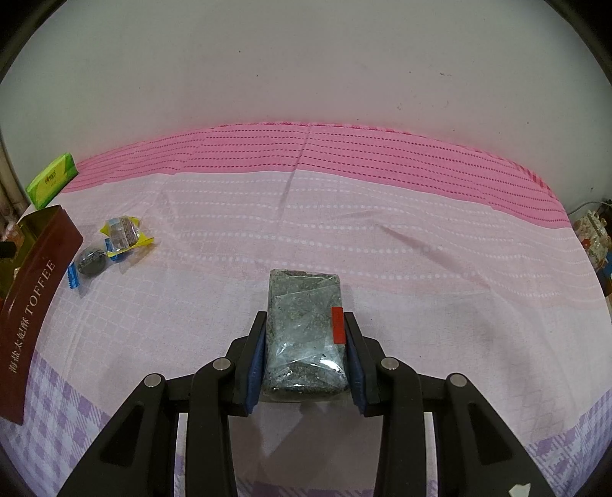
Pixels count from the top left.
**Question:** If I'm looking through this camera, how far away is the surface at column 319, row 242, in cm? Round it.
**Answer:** About 16 centimeters.

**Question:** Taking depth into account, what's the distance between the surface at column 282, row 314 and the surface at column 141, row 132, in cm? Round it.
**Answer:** About 46 centimeters.

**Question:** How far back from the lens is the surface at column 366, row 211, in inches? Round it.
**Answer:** About 7 inches.

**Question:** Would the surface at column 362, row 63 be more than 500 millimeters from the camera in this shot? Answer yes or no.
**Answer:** No.

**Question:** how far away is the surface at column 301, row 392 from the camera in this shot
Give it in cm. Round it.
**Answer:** About 8 centimeters.

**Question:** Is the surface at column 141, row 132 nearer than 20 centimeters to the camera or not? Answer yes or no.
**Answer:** No.

